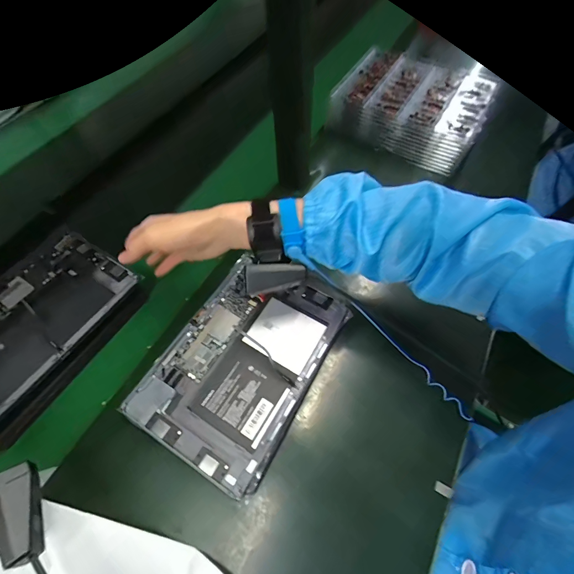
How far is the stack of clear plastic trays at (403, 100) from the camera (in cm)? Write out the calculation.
Endpoints: (351, 68), (483, 126)
True size ≈ 26.2 cm
Size in pixels = √((483 - 351)² + (126 - 68)²) = 144 px
Focal length ≈ 320 px
Depth = focal length × true size / size in pixels = 320 × 26.2 / 144 = 58.2 cm
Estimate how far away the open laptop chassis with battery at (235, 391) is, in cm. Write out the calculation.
Endpoints: (314, 277), (179, 458)
True size ≈ 27.7 cm
Size in pixels = √((314 - 179)² + (458 - 277)²) = 226 px
Depth = focal length × true size / size in pixels = 320 × 27.7 / 226 = 39.2 cm
